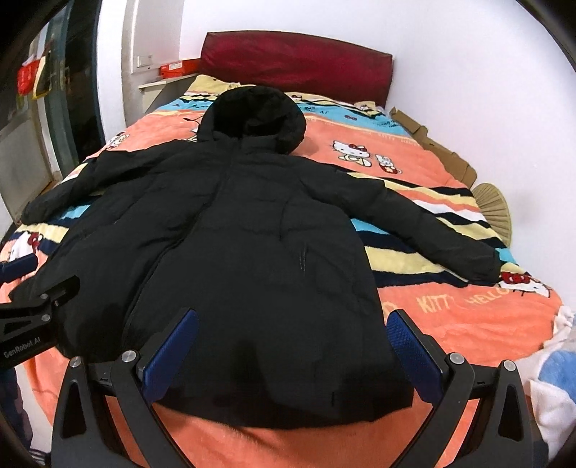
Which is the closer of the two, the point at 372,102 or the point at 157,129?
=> the point at 157,129
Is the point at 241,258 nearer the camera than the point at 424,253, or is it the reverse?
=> the point at 241,258
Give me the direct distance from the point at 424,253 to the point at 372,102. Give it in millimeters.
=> around 1542 millimetres
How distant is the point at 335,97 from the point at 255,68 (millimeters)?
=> around 644 millimetres
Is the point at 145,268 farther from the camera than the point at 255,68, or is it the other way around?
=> the point at 255,68
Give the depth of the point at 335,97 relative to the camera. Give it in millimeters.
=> around 1385 millimetres
